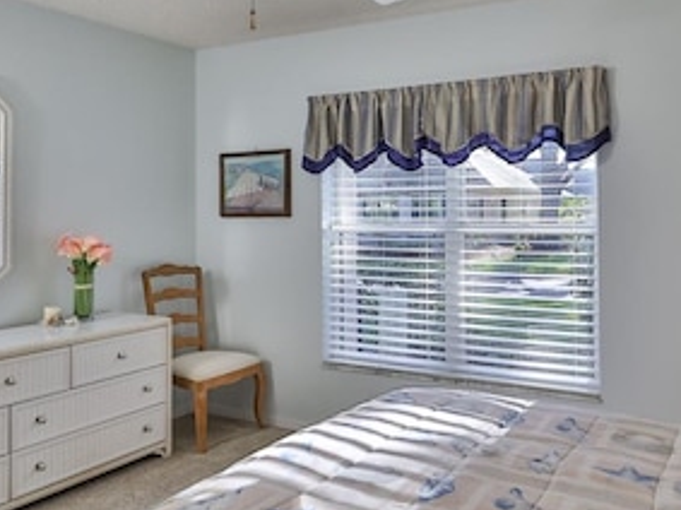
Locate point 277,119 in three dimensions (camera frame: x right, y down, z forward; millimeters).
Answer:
(-374, -874, 4306)

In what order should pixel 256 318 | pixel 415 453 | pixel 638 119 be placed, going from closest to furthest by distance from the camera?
pixel 415 453
pixel 638 119
pixel 256 318

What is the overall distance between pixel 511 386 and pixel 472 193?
106 cm

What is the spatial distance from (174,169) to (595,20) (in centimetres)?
279

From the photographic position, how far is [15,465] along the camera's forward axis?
3.22 meters

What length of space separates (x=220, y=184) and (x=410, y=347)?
1.70 metres

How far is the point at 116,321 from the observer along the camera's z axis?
3862 millimetres

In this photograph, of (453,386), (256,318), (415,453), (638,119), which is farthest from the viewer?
(256,318)

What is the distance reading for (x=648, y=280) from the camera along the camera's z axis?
3.13m

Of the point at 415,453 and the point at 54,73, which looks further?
the point at 54,73

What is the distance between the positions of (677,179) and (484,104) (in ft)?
3.38

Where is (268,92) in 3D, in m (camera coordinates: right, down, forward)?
(-0.44, -1.05, 4.33)

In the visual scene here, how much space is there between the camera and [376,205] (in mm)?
4000

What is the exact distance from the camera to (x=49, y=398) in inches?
131

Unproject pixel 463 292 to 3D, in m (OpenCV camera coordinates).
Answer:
(0.70, 0.20, 3.72)

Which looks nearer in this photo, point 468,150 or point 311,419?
point 468,150

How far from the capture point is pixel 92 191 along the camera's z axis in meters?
4.10

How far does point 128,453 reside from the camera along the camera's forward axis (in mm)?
3708

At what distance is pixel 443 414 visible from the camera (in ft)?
7.88

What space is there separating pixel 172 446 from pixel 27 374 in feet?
3.45

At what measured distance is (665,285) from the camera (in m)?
3.09

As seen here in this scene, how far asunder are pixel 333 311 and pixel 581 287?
153 centimetres
